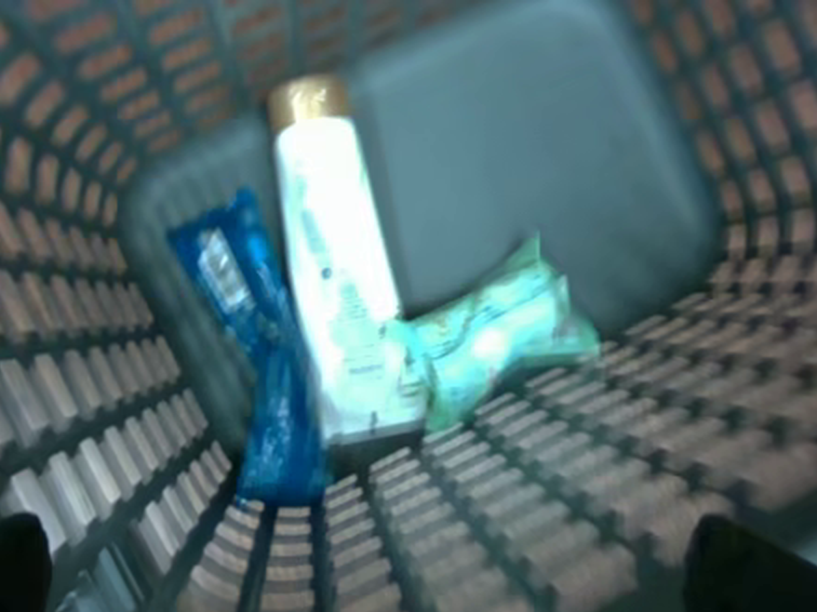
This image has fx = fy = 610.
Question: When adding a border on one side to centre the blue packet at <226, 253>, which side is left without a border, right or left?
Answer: Right

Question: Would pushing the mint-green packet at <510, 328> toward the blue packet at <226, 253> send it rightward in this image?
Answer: No

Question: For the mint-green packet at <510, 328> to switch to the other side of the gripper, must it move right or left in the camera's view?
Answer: Left

